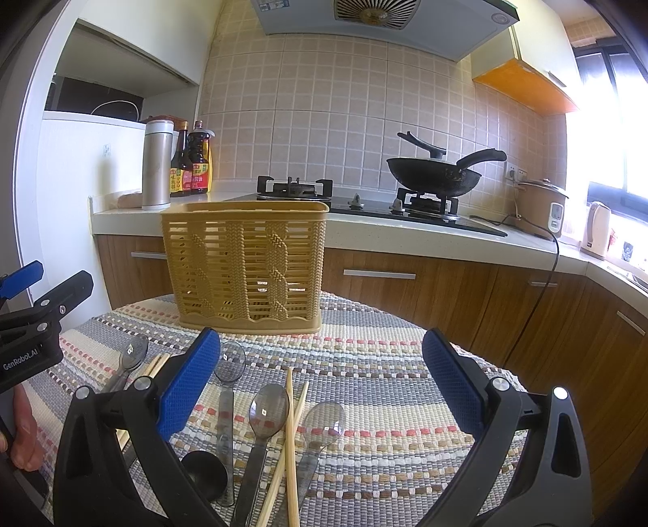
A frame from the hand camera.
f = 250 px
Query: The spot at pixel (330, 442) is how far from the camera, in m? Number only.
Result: 0.155
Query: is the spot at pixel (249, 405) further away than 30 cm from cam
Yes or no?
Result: no
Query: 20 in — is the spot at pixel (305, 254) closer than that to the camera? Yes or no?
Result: yes
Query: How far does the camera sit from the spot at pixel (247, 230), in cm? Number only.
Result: 23.4
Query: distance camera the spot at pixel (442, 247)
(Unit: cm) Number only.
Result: 43.4
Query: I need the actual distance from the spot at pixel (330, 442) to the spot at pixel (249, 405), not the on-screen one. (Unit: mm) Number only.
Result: 75
